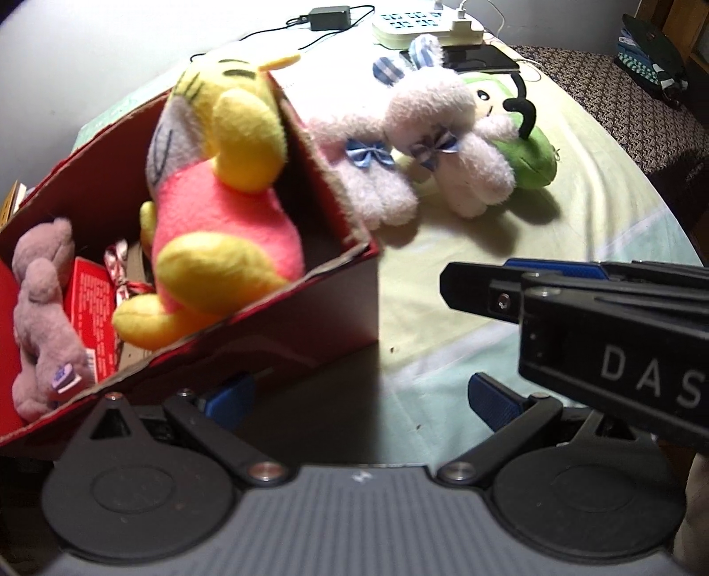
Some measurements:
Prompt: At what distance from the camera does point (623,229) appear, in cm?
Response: I'd say 25.9 cm.

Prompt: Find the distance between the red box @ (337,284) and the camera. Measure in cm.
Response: I'd estimate 12.1 cm.

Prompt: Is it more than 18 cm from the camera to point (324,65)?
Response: Yes

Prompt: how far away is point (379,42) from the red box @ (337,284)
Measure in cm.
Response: About 46.0 cm, straight-line.

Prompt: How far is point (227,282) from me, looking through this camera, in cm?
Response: Roughly 10.4 cm.

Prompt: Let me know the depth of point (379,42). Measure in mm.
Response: It's 387 mm away.

